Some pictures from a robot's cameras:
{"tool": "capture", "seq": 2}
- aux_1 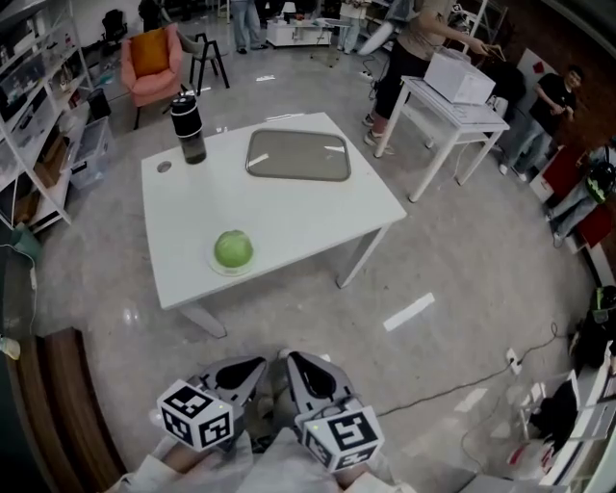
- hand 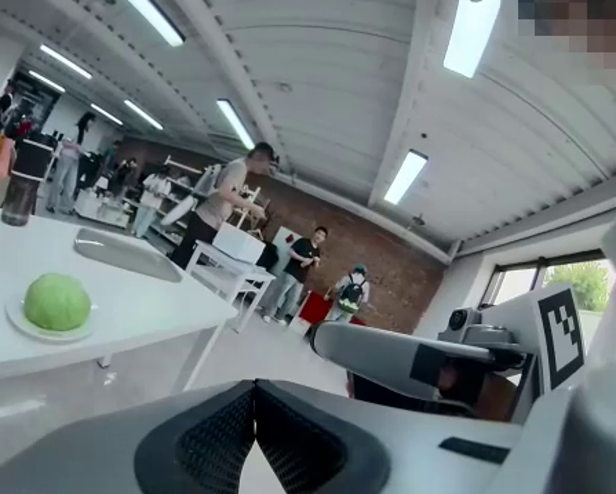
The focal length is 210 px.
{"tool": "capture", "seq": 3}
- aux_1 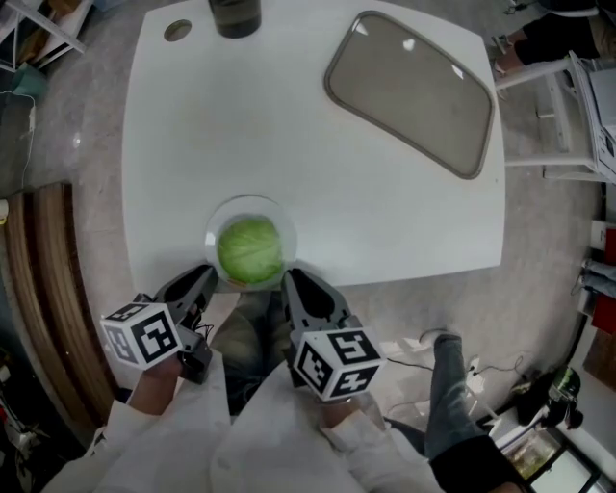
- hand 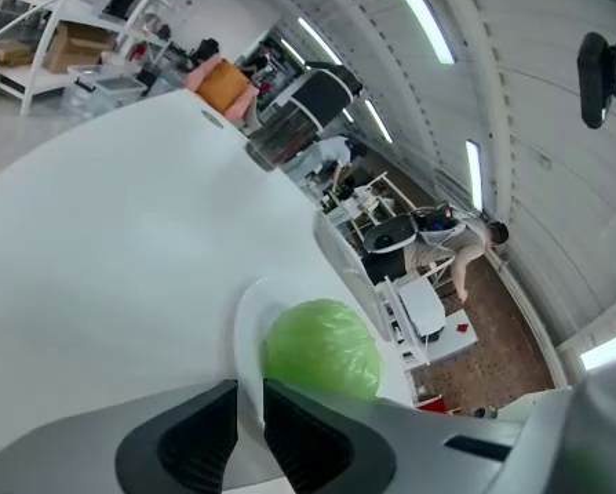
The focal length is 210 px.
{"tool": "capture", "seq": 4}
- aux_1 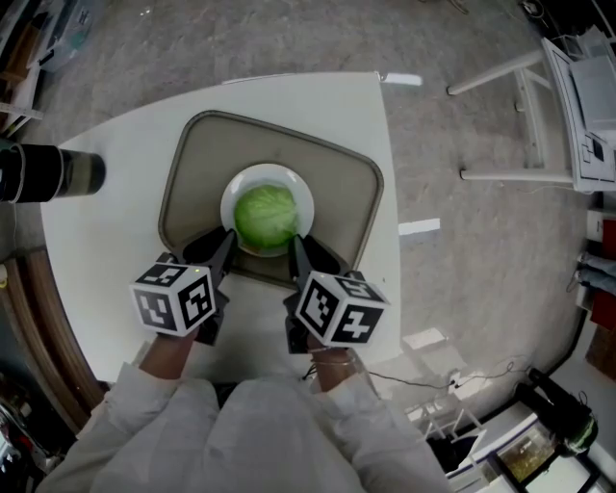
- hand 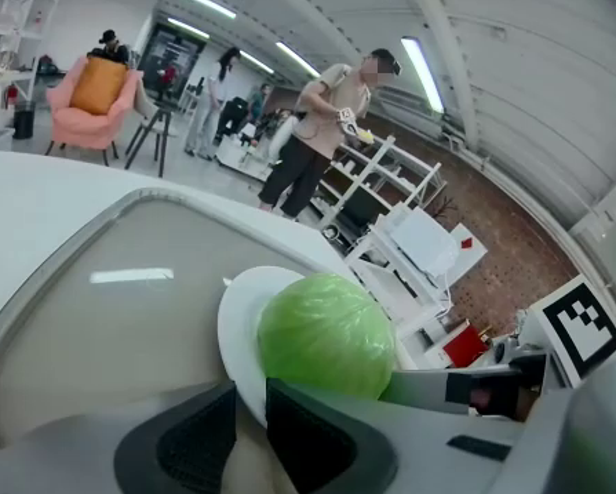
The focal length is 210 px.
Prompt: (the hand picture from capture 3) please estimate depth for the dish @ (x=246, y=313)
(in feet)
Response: 0.5 ft

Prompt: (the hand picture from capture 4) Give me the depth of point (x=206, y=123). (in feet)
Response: 8.4 ft

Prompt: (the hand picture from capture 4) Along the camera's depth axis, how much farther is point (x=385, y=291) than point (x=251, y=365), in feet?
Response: 3.6 ft

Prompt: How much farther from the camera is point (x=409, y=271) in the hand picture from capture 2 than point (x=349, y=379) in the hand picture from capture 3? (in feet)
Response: 13.1 ft

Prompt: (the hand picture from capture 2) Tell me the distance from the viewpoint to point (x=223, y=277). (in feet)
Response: 5.9 ft

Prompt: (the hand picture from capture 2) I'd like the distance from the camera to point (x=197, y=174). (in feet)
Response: 14.9 ft

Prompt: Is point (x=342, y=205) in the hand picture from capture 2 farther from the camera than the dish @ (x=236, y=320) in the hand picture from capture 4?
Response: Yep

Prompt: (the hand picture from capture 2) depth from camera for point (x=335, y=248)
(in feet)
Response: 14.0 ft

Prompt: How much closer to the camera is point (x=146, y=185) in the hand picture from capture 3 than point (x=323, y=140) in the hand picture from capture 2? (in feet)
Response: 10.1 ft

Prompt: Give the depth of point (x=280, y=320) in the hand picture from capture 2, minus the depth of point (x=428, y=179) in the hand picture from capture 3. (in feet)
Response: -4.2 ft

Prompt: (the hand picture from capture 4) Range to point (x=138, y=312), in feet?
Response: 0.3 ft

